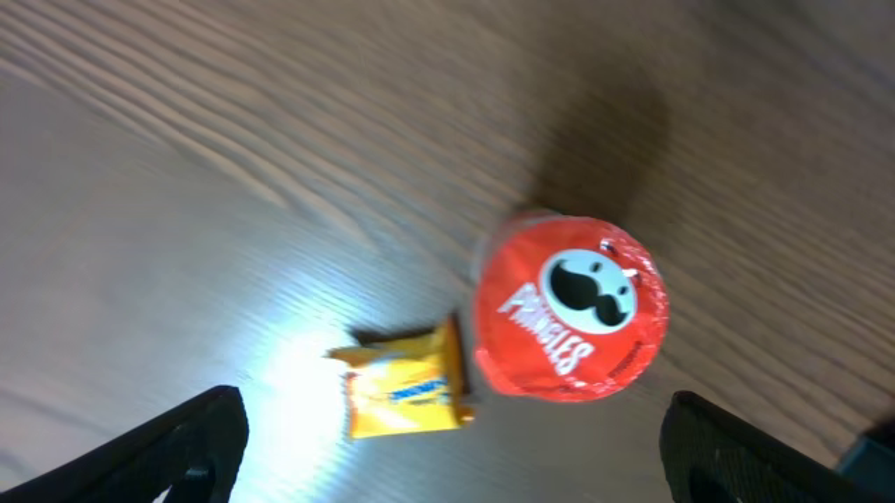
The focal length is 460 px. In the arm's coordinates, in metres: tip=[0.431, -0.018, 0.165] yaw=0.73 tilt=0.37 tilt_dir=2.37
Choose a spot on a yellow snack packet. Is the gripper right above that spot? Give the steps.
Yellow snack packet: pixel (406, 376)
Going straight down, the gripper lands at: (456, 282)
Gap right in the picture ≈ -0.026 m
Gap up in the picture ≈ -0.047 m
Picture right, in the arm's axes = (cos(yaw), sin(yaw)) = (cos(0.73), sin(0.73)) = (0.745, 0.667)
Picture up, in the arm's axes = (-sin(yaw), cos(yaw)) = (-0.667, 0.745)
Move = gap right · picture right + gap up · picture up = -0.026 · (0.745, 0.667) + (-0.047) · (-0.667, 0.745) = (0.012, -0.052) m
Target = tip + move = (0.431, -0.018) + (0.012, -0.052) = (0.443, -0.070) m
Length of the move = √(0.012² + (-0.052)²) = 0.053 m
Lined up (within 0.02 m)? 0.053 ≥ 0.02, so no
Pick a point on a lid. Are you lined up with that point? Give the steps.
Lid: pixel (569, 295)
Going straight down, the gripper lands at: (456, 282)
Gap right in the picture ≈ 0.043 m
Gap up in the picture ≈ 0.012 m, ignoring height (the point only appears below the landing spot because of the viewpoint)
Picture right, in the arm's axes = (cos(yaw), sin(yaw)) = (cos(0.73), sin(0.73)) = (0.745, 0.667)
Picture up, in the arm's axes = (-sin(yaw), cos(yaw)) = (-0.667, 0.745)
Move = gap right · picture right + gap up · picture up = 0.043 · (0.745, 0.667) + 0.012 · (-0.667, 0.745) = (0.024, 0.038) m
Target = tip + move = (0.431, -0.018) + (0.024, 0.038) = (0.455, 0.020) m
Length of the move = √(0.024² + 0.038²) = 0.045 m
Lined up (within 0.02 m)? 0.045 ≥ 0.02, so no
